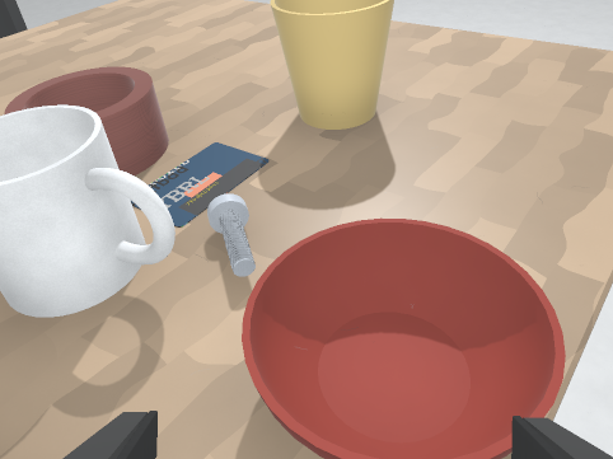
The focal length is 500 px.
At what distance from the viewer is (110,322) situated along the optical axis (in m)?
0.24

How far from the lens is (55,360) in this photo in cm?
22.8

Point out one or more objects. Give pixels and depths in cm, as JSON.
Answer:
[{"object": "bowl", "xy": [402, 349], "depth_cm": 21.4}, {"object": "card", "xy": [204, 179], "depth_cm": 33.2}, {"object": "mug", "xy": [51, 210], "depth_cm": 21.5}, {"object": "cup", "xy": [335, 47], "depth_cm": 32.2}, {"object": "bolt", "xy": [230, 220], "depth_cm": 27.1}]

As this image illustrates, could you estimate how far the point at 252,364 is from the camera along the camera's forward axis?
173 mm

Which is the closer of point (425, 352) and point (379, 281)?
point (425, 352)

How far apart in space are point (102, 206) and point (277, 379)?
0.387 feet

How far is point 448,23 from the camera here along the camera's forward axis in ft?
8.10

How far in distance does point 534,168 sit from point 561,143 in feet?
0.13

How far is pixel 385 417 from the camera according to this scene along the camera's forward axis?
0.19 metres

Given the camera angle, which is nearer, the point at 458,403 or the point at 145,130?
the point at 458,403

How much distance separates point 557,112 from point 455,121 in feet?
0.24

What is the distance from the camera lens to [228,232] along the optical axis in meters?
0.26

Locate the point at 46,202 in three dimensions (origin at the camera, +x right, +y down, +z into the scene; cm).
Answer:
(-11.2, -1.2, 21.2)

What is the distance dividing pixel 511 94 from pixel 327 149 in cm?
16.1

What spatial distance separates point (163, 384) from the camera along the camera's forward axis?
21.4cm

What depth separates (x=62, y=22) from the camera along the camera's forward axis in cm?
67.2

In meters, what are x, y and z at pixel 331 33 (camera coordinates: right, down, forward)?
(0.016, -0.126, 0.315)

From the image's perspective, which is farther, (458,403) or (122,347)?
(122,347)
